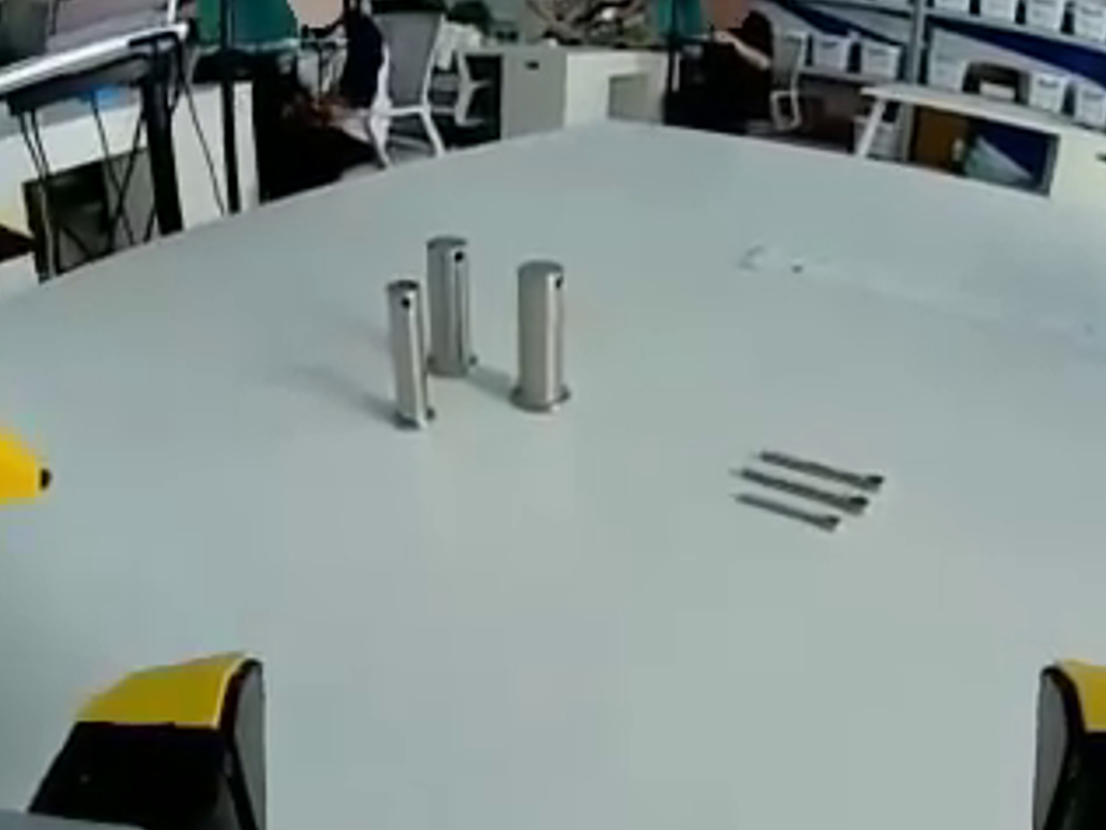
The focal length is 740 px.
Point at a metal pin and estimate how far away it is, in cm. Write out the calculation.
Pixel: (540, 390)
Edges: (542, 260), (542, 411)
Size in pixels = 411 − 260 = 151 px
True size ≈ 6.8 cm
Depth = focal length × true size ÷ size in pixels = 740 × 6.8 ÷ 151 = 33.3 cm
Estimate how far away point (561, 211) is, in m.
0.64
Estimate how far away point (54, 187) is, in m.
1.86
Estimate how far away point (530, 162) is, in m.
0.84
